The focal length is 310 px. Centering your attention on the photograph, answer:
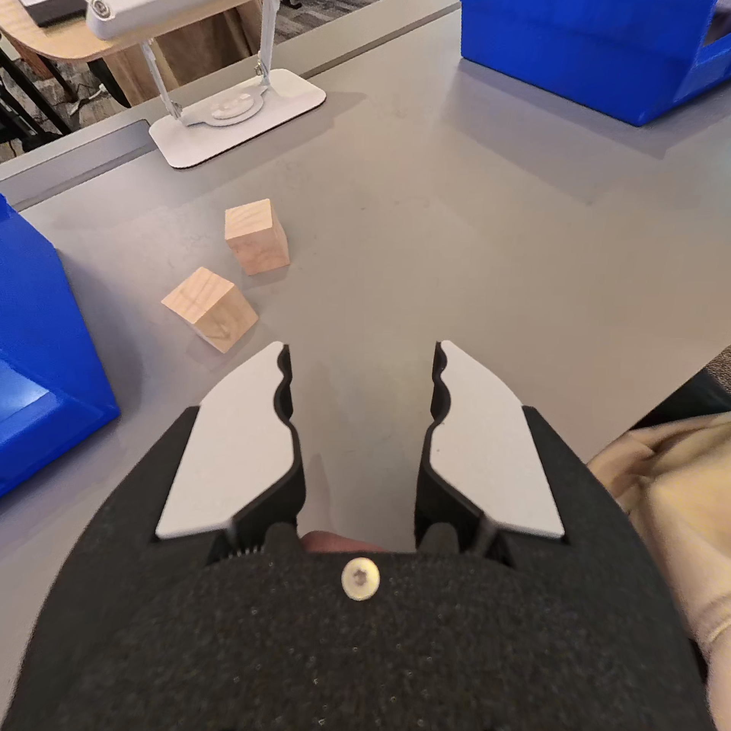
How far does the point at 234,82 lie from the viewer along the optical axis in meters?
0.488

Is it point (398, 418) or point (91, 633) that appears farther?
point (398, 418)

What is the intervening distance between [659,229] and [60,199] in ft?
2.074

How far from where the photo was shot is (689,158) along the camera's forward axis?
25.8 cm

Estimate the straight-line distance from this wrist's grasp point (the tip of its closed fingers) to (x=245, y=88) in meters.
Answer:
0.524

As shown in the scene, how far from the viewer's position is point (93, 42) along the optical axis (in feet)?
0.864

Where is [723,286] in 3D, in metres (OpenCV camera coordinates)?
(0.232, -0.051, 0.199)

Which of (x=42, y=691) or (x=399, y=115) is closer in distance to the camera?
(x=42, y=691)

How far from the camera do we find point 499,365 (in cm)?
19.6

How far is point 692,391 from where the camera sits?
12.09 inches

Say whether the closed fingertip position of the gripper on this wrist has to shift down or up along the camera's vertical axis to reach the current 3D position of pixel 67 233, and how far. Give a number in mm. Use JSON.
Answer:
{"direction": "up", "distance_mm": 138}

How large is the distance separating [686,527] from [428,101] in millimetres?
468

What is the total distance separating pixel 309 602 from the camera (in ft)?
0.152

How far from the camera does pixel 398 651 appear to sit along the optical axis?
42mm

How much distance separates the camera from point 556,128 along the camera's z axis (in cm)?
30.6

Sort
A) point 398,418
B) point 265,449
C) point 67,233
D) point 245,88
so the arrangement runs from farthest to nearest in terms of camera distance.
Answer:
point 245,88 > point 67,233 > point 398,418 > point 265,449

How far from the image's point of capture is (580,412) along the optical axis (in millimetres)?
175

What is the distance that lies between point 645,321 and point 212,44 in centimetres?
161.0

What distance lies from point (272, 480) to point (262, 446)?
1.1cm

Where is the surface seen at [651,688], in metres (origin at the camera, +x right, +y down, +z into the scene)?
(0.039, 0.044, 0.041)

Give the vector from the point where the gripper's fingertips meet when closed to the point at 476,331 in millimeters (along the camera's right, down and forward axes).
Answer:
(78, -14, 67)

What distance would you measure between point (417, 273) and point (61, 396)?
9.37 inches

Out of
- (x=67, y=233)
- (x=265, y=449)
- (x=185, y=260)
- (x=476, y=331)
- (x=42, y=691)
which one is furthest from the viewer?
(x=67, y=233)

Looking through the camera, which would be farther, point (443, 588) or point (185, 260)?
point (185, 260)

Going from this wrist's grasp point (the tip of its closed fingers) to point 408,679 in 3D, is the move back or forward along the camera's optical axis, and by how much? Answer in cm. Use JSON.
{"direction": "back", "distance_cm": 10.4}

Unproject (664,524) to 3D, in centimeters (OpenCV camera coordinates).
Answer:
(17.9, 9.5, 18.4)

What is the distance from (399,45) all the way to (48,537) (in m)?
0.688
